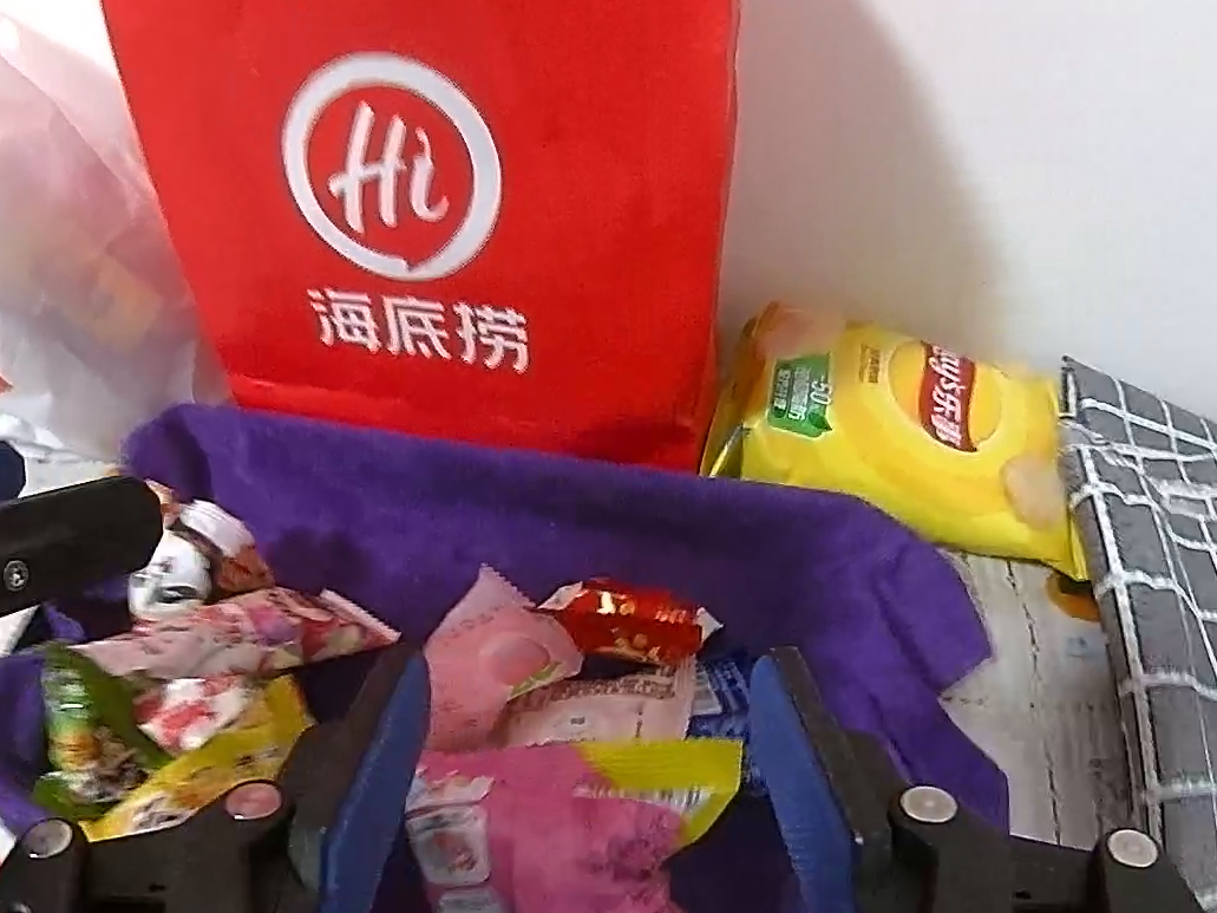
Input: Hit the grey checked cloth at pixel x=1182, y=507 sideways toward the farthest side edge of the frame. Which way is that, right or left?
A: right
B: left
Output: B
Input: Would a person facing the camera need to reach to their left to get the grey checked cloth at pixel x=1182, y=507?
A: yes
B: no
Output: A
